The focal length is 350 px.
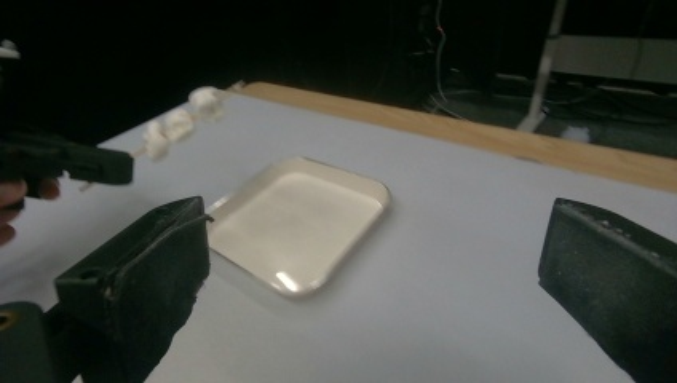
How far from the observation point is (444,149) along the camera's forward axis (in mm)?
413

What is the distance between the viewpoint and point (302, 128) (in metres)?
0.500

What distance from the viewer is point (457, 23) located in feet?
5.442

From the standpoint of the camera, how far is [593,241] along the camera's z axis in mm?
74

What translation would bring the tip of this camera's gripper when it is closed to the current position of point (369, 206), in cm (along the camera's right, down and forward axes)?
(2.3, 0.9, 23.2)

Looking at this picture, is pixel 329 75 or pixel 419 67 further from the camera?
pixel 419 67

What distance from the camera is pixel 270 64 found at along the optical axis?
1423mm

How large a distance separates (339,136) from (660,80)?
1.526 meters

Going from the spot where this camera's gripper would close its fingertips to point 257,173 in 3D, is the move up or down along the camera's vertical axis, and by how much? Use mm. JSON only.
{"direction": "up", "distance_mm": 28}

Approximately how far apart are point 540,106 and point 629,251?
1.801 meters

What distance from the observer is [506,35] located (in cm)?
155.9

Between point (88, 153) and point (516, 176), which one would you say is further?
point (516, 176)

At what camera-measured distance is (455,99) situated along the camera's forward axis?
189.2 cm

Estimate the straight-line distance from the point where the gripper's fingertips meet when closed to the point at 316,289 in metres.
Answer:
0.172

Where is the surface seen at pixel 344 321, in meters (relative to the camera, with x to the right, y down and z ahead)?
(0.004, 0.095, 0.251)

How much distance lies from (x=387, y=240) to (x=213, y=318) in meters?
0.156

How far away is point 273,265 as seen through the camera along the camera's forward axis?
29.8 centimetres

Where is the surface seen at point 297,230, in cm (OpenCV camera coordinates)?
(-3.8, 3.7, 33.0)

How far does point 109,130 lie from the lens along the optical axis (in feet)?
3.251

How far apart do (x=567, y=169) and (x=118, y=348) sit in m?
0.408

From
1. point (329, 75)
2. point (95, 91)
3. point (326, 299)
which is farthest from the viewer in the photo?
point (329, 75)

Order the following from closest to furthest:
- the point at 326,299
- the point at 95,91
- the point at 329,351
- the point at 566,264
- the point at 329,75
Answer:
the point at 566,264 → the point at 329,351 → the point at 326,299 → the point at 95,91 → the point at 329,75

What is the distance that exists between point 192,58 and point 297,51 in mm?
476

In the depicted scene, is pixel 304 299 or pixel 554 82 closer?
pixel 304 299

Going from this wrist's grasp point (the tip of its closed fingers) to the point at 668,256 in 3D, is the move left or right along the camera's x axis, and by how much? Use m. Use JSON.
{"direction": "right", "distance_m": 0.051}

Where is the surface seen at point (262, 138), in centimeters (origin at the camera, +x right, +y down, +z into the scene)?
(-10.6, -7.5, 49.0)

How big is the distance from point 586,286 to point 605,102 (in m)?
2.071
